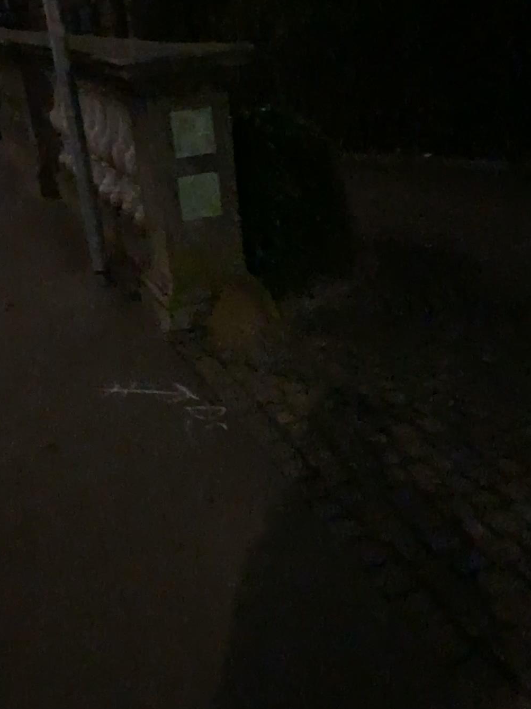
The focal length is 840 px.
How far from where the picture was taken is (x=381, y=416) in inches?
110

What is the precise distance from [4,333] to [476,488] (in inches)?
86.5

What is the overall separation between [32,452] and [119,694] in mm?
1114

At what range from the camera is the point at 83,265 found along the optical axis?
437cm

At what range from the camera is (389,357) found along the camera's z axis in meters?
3.31

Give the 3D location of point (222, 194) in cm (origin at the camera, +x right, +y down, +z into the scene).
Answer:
(-17, -64, 339)

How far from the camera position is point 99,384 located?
121 inches

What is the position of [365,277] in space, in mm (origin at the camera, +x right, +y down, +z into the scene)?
(535, -410, 4515)

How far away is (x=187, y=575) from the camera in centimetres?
205

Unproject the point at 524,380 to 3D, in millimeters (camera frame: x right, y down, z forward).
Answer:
(952, 97, 3127)

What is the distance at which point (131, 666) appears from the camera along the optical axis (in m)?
1.80

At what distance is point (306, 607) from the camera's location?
1927mm

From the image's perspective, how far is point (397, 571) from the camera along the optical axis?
203 cm

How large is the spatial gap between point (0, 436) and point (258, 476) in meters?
0.93

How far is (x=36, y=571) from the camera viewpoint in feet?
6.95

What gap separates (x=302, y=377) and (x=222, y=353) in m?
0.36

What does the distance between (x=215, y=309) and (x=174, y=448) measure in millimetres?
939
